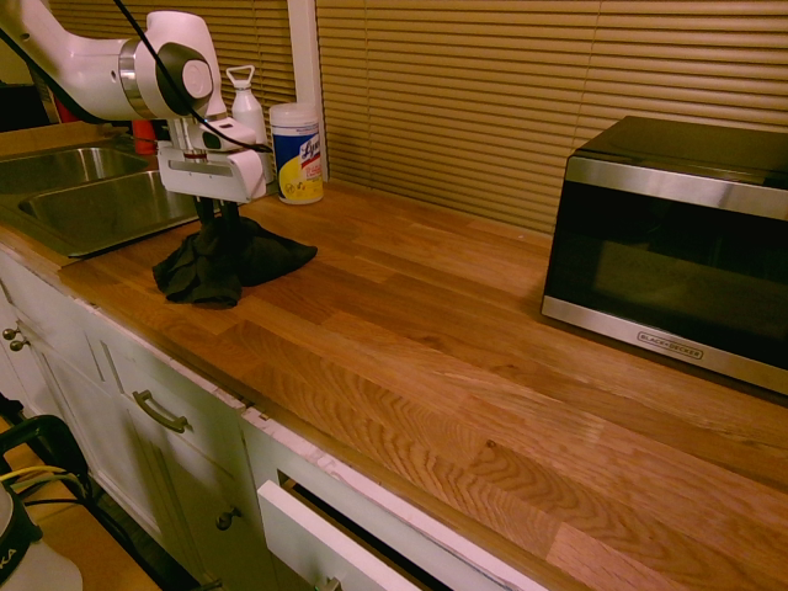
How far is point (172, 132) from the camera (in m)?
0.707
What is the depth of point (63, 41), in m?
0.568
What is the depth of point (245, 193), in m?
0.722
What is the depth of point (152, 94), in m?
0.591
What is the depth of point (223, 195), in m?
0.750
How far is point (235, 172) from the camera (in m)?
0.713
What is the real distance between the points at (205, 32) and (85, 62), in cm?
16.3
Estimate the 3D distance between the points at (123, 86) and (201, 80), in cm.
9.3
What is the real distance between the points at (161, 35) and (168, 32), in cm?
1.3
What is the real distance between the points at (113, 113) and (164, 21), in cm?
13.6
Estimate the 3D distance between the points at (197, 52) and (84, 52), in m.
0.129
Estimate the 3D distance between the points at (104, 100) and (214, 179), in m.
0.177
